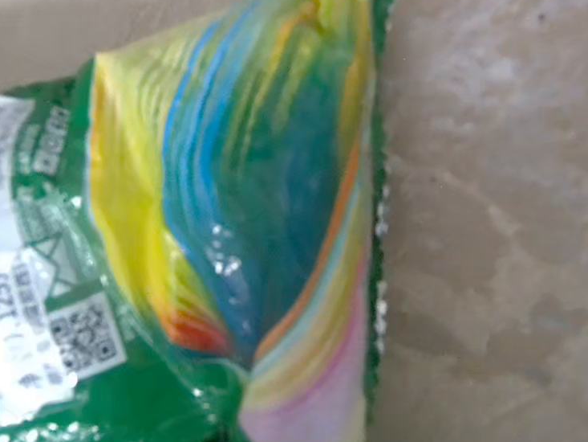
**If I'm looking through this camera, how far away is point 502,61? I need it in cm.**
9.5

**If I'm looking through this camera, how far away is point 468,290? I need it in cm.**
10.2

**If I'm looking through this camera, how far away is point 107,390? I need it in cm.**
9.1

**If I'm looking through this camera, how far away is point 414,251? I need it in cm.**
10.4

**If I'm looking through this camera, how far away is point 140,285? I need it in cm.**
8.6

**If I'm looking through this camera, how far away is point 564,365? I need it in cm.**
9.8

